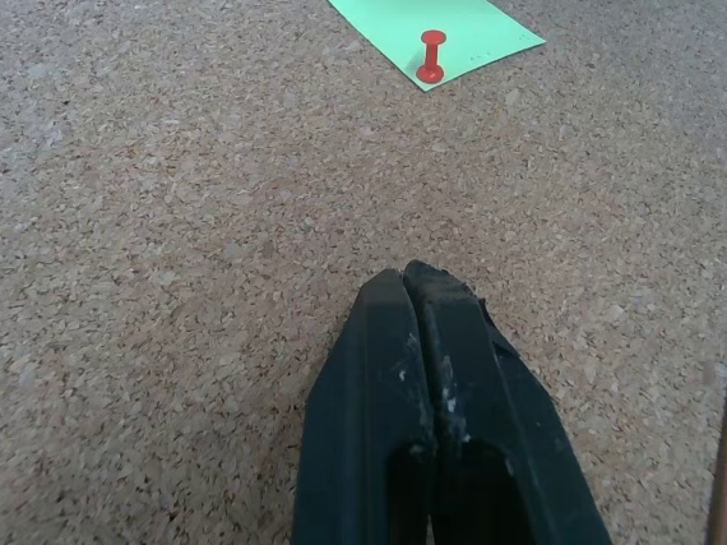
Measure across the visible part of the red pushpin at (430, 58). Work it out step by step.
True size ≈ 1.5 cm
Edges: (429, 83), (433, 30)
Size in pixels = √((433 − 429)² + (83 − 30)²) = 53 px
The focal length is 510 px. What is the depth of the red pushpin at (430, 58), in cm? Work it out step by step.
Depth = focal length × true size ÷ size in pixels = 510 × 1.5 ÷ 53 = 14.4 cm
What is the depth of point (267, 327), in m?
0.098
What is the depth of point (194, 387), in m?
0.090
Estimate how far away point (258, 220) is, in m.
0.111
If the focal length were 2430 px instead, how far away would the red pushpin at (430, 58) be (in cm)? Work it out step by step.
Depth = focal length × true size ÷ size in pixels = 2430 × 1.5 ÷ 53 = 68.8 cm
